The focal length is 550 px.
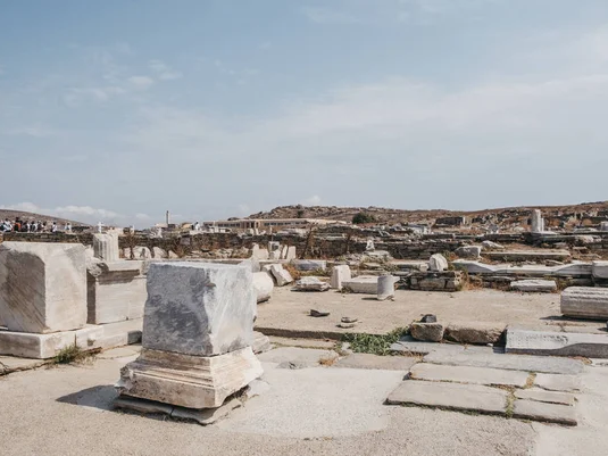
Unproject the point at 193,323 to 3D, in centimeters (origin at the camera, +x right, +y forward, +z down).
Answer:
(-84, 419, 73)

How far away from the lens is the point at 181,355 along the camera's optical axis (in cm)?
417

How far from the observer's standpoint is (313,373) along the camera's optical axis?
16.9 feet

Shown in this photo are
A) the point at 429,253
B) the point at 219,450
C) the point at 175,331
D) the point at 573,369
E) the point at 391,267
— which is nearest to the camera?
the point at 219,450

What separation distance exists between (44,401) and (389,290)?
678 centimetres

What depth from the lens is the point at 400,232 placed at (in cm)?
2609

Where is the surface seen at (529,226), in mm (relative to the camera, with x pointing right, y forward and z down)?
(12125, 29130, -55)

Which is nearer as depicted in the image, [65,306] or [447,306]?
[65,306]

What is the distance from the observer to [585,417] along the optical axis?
3756 mm

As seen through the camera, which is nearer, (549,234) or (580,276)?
(580,276)

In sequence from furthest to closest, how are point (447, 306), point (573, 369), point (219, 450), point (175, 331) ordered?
point (447, 306) → point (573, 369) → point (175, 331) → point (219, 450)

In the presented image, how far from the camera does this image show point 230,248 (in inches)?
923

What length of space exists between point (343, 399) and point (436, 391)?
735 mm

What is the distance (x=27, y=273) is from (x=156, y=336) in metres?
2.02

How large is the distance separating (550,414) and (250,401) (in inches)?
86.2

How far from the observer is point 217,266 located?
441cm

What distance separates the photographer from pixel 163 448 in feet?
11.3

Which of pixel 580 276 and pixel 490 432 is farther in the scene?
pixel 580 276

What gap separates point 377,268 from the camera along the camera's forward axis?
13612 millimetres

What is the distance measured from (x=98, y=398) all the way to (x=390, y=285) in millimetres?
6593

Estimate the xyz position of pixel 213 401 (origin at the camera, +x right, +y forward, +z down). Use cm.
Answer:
(-63, 383, 121)

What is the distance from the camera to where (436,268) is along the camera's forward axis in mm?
11694

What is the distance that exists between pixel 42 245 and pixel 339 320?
157 inches
